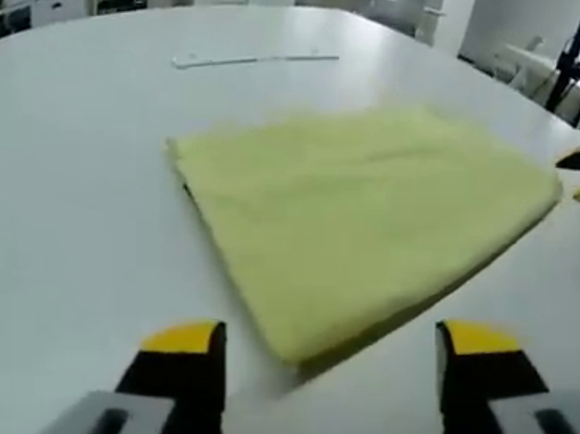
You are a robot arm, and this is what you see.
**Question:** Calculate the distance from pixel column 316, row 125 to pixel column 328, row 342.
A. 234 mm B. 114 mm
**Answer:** A.

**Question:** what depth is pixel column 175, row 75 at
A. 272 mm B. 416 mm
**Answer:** B.

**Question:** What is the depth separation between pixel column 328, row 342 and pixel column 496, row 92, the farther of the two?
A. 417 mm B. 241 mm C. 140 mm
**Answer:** A.

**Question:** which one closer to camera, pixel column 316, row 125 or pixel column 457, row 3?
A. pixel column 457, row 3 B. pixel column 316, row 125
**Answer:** B.

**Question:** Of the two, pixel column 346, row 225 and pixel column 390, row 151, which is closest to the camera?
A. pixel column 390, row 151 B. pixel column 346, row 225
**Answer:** B.

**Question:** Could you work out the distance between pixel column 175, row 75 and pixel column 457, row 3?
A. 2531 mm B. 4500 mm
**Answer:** B.

